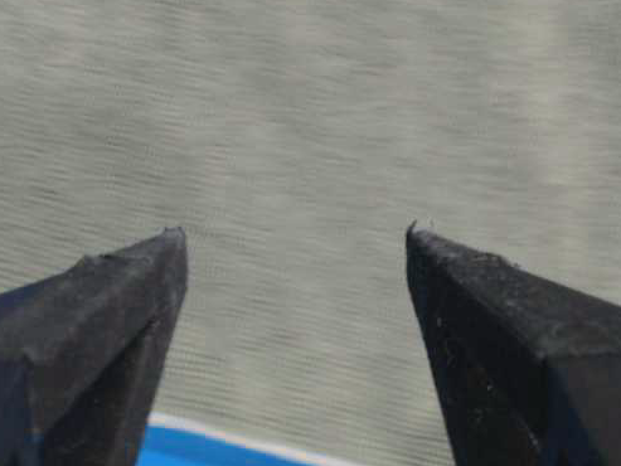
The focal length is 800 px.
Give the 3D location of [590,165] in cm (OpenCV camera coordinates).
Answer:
(8.9, -2.1, 25.5)

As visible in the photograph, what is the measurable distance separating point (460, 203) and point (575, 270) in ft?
0.142

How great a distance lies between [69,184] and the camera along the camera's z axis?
0.219 metres

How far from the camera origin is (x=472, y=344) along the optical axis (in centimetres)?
11.1

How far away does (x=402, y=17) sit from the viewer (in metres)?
0.243

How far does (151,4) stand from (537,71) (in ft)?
0.394

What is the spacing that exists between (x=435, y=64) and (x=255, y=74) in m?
0.056

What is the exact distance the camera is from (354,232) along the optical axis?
0.236 m

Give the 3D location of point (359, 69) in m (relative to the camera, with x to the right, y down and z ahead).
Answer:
(0.015, -0.049, 0.239)

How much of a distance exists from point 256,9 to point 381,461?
0.137 m

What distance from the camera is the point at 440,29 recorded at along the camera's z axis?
24.5 cm

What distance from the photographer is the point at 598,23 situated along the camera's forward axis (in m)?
0.258

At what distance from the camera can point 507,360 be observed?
0.097 metres

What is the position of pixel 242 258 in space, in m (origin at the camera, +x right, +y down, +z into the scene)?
(-0.019, 0.007, 0.228)

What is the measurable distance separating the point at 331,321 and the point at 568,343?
0.146m

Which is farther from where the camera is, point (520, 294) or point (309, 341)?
point (309, 341)

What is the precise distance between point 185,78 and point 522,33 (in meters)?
0.106

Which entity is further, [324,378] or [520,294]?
[324,378]

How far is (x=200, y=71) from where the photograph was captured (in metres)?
0.228

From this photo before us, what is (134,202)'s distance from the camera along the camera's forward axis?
0.222 meters

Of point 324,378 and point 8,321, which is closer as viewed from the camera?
point 8,321
